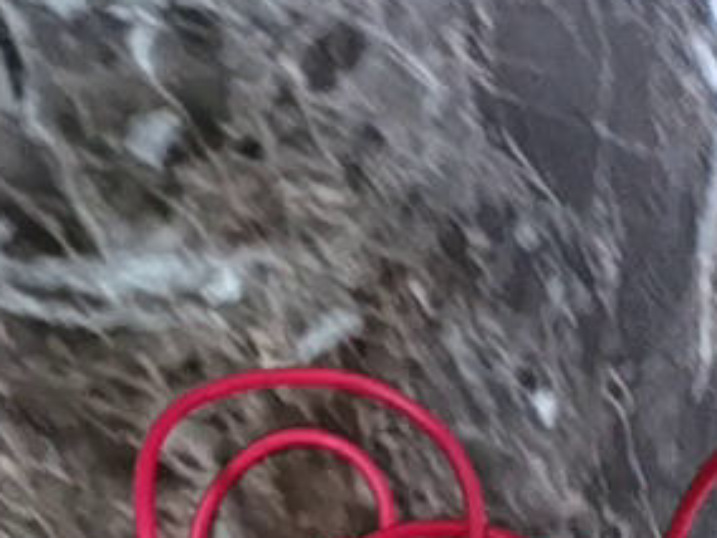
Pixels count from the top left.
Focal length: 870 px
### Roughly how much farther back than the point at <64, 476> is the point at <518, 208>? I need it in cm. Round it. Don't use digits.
Two centimetres.

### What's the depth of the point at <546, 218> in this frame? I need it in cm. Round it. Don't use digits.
Eleven centimetres.

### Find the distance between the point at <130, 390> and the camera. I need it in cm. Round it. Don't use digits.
Nine centimetres.

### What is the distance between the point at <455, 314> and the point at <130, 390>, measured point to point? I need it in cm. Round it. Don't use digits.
Four centimetres.

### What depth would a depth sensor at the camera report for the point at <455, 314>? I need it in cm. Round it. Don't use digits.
Eleven centimetres.

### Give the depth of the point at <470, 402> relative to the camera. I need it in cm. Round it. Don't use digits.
Eleven centimetres.

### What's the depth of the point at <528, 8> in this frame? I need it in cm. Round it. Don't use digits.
Eleven centimetres.

